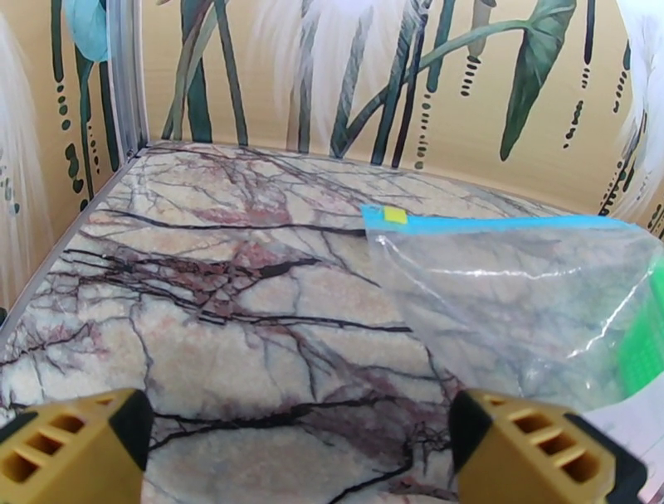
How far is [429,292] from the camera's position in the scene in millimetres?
265

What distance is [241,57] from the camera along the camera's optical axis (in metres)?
0.37

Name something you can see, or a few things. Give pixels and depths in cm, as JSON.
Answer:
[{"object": "bag", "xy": [515, 299], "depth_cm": 26.4}]

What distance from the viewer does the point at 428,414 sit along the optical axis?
0.19 m

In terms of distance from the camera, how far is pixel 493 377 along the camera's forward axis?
20.7 centimetres

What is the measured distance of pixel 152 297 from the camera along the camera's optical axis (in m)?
0.24

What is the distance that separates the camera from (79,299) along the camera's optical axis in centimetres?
22.9

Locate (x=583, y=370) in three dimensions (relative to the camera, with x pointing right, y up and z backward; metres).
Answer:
(0.235, -0.105, -0.206)

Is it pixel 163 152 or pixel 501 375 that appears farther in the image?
pixel 163 152

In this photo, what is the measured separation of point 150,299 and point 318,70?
31.2cm

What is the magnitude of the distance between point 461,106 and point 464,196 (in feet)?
0.38

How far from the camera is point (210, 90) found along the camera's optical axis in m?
0.41

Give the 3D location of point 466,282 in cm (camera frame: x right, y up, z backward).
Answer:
(13.5, -2.9, -27.5)

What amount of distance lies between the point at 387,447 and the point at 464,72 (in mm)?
399

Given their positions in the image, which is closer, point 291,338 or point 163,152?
point 291,338

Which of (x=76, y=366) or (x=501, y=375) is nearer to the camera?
(x=76, y=366)

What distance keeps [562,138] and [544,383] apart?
0.36 meters

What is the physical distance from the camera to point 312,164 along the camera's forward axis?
404 millimetres
